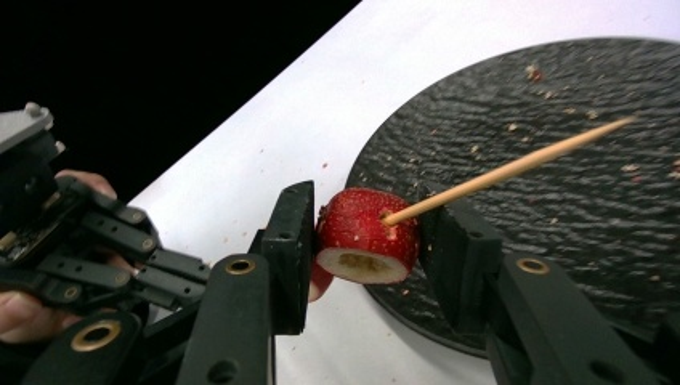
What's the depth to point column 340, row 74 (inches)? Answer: 16.3 in
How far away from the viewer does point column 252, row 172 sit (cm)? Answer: 36.9 cm
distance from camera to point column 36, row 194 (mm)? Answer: 183 mm
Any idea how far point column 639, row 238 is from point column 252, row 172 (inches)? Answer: 12.4 in
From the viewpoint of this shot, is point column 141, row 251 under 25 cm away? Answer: yep
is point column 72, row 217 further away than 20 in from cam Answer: nope
